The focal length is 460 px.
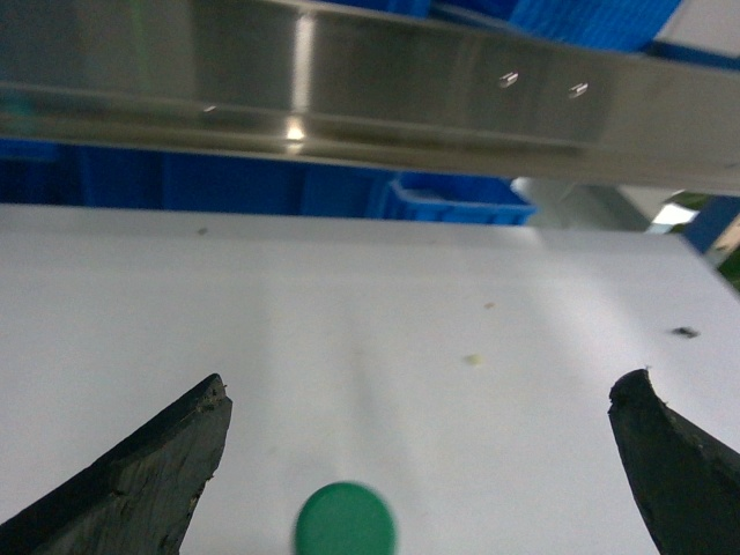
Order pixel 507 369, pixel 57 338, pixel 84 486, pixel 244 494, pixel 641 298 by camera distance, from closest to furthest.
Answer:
1. pixel 84 486
2. pixel 244 494
3. pixel 57 338
4. pixel 507 369
5. pixel 641 298

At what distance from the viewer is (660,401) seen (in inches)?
3.50

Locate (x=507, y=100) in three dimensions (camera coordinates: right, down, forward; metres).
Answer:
(0.092, -0.131, 0.323)

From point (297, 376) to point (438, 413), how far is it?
0.09 m

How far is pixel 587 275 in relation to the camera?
0.43 metres

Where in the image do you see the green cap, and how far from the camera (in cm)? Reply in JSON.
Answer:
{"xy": [345, 524], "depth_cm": 16.2}

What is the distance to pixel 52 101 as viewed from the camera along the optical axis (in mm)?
278

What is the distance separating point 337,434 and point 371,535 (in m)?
0.11

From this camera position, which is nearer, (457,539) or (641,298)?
(457,539)

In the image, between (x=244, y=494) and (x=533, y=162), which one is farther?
(x=533, y=162)

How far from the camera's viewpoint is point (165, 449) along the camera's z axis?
75 mm

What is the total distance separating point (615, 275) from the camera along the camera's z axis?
0.44 m

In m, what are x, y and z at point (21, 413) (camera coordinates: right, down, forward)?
(-0.190, 0.068, 0.245)

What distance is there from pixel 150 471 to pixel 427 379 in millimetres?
249

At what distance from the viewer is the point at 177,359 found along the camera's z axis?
0.929 feet

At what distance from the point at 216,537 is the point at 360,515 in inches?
3.81

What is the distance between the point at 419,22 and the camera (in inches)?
10.90

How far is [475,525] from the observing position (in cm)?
24.7
